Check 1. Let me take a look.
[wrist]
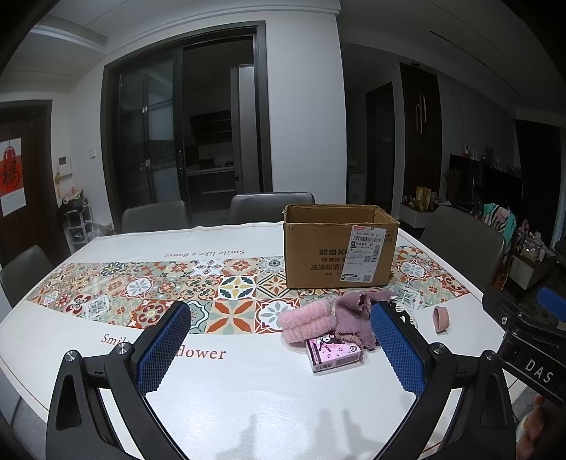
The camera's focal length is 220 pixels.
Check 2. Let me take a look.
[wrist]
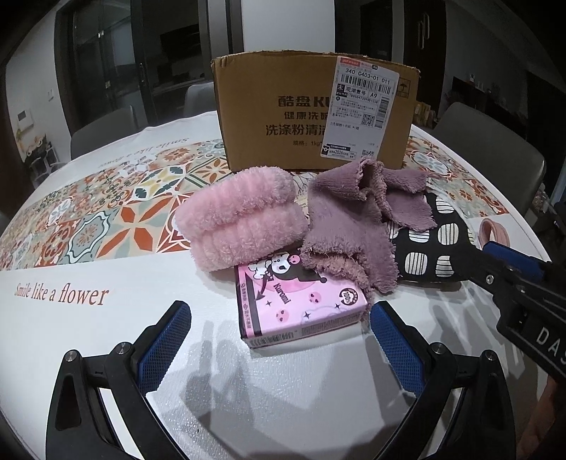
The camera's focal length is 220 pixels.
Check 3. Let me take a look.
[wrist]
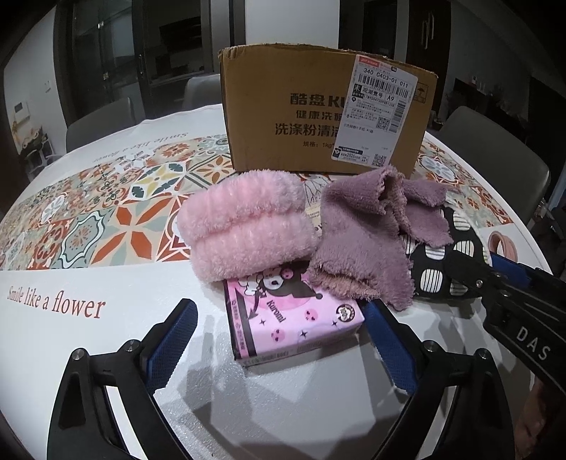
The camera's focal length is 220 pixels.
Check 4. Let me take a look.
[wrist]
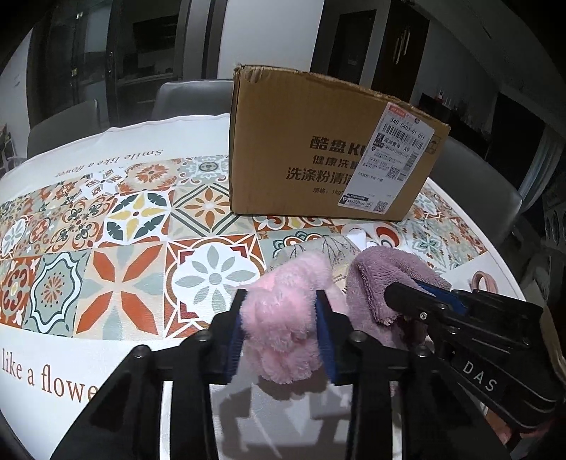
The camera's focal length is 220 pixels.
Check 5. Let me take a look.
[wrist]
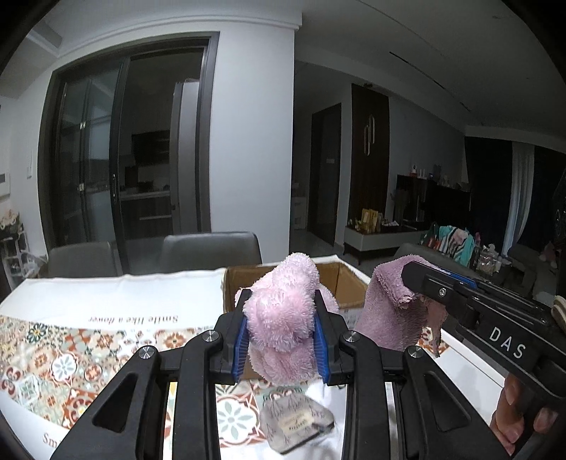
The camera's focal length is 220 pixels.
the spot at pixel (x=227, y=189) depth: 1.43 meters
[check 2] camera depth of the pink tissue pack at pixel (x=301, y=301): 0.11 meters
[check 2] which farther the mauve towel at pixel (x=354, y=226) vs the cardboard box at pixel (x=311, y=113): the cardboard box
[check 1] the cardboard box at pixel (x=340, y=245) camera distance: 0.41 meters
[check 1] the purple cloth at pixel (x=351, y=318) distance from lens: 0.32 meters
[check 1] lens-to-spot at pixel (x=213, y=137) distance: 3.31 meters
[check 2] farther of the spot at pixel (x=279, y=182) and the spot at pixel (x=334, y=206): the spot at pixel (x=334, y=206)
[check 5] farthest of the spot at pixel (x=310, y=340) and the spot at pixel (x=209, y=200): the spot at pixel (x=209, y=200)
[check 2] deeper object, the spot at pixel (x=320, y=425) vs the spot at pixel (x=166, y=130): the spot at pixel (x=166, y=130)
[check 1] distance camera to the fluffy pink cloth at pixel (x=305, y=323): 0.30 meters
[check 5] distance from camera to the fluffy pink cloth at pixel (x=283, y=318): 0.09 meters
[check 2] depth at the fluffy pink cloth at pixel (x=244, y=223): 0.12 meters
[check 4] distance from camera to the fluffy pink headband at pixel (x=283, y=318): 0.09 meters
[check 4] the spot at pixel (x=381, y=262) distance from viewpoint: 0.15 meters
